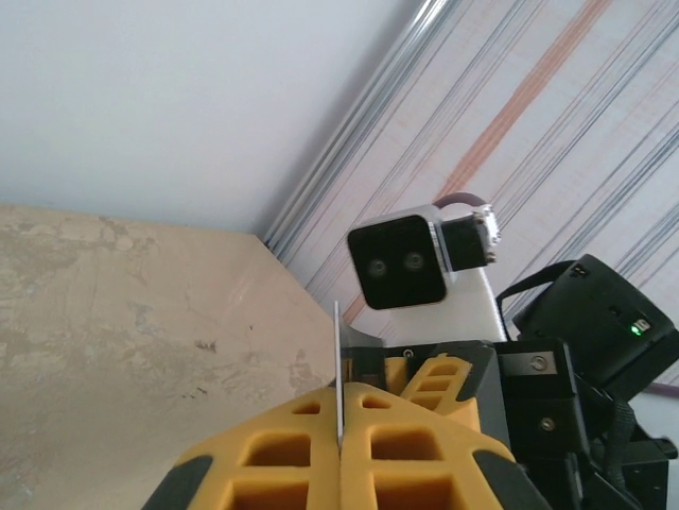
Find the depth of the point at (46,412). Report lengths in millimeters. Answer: 338 mm
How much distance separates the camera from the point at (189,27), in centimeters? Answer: 57.9 cm
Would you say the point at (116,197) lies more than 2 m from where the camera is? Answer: No
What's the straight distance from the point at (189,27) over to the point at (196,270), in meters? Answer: 0.354 m
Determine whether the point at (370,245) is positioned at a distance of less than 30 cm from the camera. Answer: Yes
